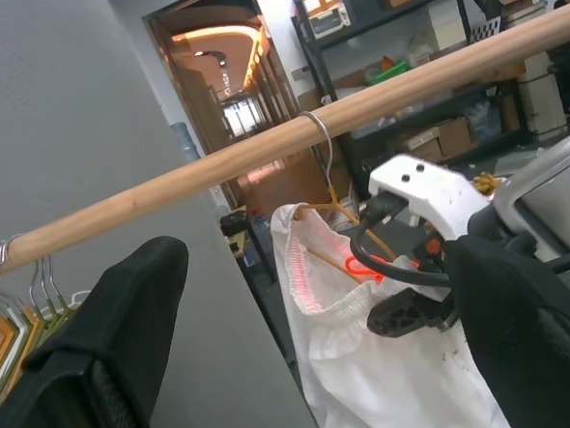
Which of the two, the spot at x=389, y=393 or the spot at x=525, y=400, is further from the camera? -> spot at x=389, y=393
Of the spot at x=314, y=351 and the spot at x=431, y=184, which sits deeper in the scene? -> spot at x=314, y=351
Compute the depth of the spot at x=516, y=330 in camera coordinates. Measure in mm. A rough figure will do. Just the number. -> 71
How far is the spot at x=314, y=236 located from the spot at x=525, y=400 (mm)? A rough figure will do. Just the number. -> 283
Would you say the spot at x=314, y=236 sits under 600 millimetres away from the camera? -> Yep
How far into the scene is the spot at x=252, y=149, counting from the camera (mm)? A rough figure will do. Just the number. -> 260
